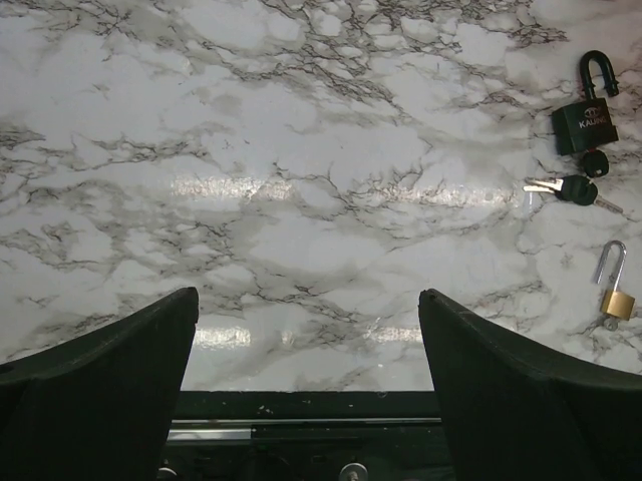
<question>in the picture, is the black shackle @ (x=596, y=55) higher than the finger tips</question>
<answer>Yes.</answer>
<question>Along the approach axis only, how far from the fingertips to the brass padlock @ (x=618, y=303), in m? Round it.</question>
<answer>Something like 0.14 m.</answer>
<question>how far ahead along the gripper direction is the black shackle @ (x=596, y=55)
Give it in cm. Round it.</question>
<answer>Around 33 cm to go.</answer>
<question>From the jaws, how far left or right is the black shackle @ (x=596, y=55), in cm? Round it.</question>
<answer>Just about 29 cm right.</answer>
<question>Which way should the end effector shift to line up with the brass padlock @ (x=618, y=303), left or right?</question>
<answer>Right, I think.</answer>
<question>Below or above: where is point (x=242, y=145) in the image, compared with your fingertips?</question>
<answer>Point (x=242, y=145) appears above the fingertips in the image.</answer>
